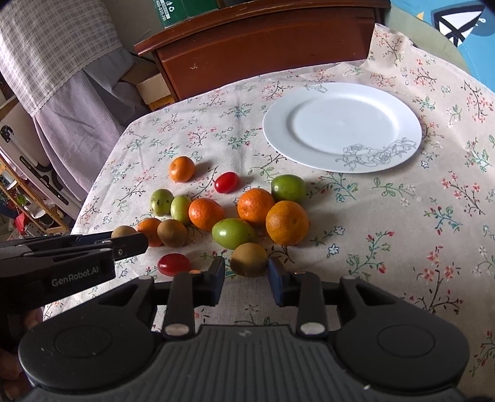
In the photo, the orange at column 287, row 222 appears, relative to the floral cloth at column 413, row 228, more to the left.
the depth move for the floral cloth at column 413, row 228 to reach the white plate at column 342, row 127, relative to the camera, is farther
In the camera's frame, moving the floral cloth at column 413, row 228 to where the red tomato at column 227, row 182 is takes 6.3in left, 1.7in up and 3.2in forward.
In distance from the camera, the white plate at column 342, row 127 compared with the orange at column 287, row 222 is farther.
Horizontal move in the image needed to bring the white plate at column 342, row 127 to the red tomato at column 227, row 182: left.
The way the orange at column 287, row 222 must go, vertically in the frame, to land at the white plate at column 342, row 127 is up.
